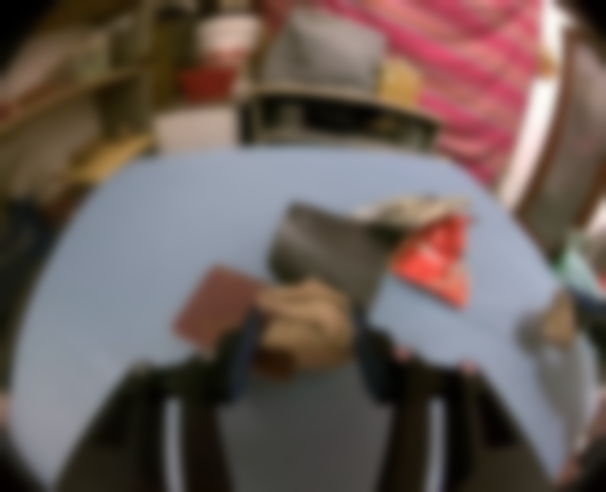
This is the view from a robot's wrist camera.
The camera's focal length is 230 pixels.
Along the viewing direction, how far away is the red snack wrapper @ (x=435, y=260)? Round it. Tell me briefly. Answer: About 7 inches.
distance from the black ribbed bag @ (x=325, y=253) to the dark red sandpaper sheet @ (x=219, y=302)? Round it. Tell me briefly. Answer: Around 3 inches, point to point.
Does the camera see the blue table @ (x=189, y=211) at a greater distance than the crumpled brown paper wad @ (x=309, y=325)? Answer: yes
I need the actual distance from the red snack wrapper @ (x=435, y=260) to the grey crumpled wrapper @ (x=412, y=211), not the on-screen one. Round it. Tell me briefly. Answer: Estimated: 2 inches.
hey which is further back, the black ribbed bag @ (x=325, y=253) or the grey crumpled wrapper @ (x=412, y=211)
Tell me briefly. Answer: My answer is the grey crumpled wrapper.
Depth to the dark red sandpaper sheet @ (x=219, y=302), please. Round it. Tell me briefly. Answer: Estimated at 6 inches.
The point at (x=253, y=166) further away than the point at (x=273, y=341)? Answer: yes
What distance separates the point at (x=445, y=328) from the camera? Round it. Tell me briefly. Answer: Roughly 6 inches.
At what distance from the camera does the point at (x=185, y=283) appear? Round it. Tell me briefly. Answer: Close to 7 inches.
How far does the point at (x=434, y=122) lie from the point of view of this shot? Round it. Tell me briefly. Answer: About 28 inches from the camera.
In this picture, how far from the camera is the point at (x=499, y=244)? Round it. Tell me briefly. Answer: It's about 9 inches away.
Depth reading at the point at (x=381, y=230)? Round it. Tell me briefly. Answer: Close to 7 inches.
